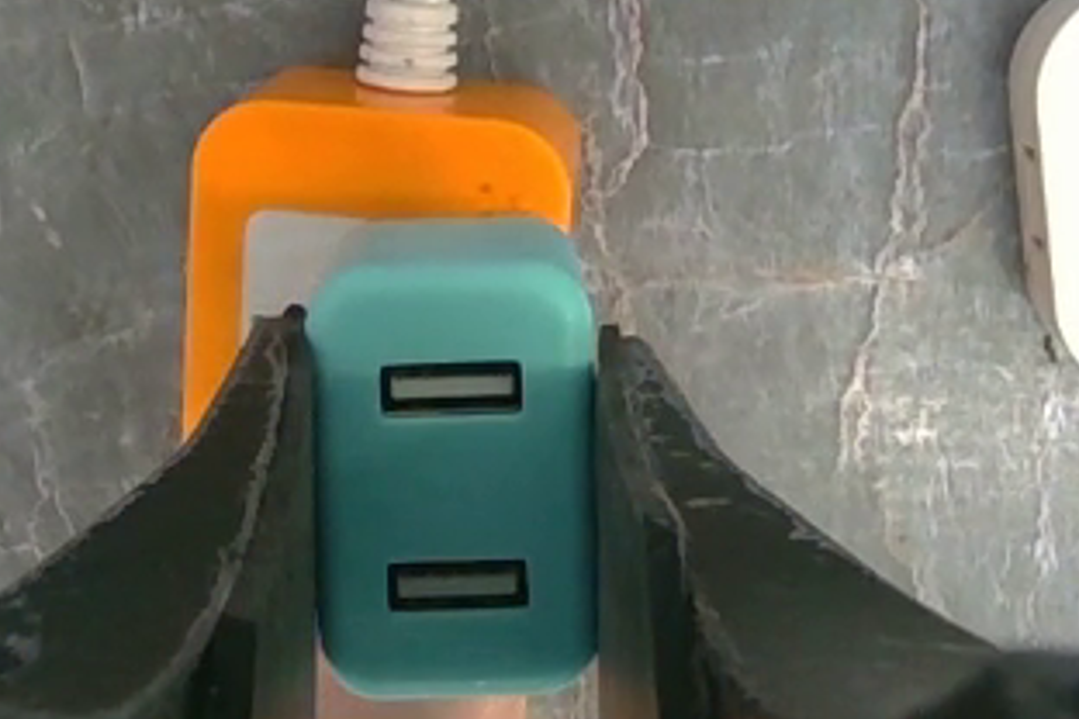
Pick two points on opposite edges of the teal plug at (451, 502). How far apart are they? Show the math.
Actual size ≈ 4.4 cm
Endpoints: (451, 219), (451, 696)
Size in pixels = 696 - 219 = 477 px
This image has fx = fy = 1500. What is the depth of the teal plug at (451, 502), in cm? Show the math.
Depth = focal length · actual size / size in pixels = 1500 · 4.4 / 477 = 13.8 cm
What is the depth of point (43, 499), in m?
0.237
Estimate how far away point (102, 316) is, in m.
0.230
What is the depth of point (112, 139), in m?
0.224
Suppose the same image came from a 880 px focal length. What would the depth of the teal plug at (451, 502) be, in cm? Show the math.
Depth = focal length · actual size / size in pixels = 880 · 4.4 / 477 = 8.1 cm
